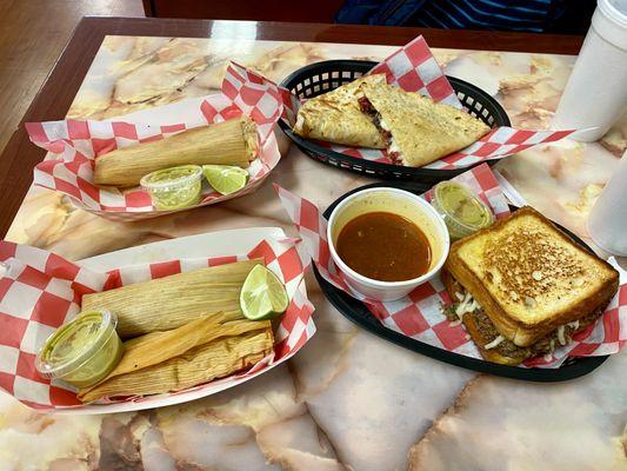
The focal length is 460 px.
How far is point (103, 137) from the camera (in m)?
0.531
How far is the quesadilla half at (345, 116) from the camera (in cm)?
56.4
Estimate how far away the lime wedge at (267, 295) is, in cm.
40.4
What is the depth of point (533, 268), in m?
0.414
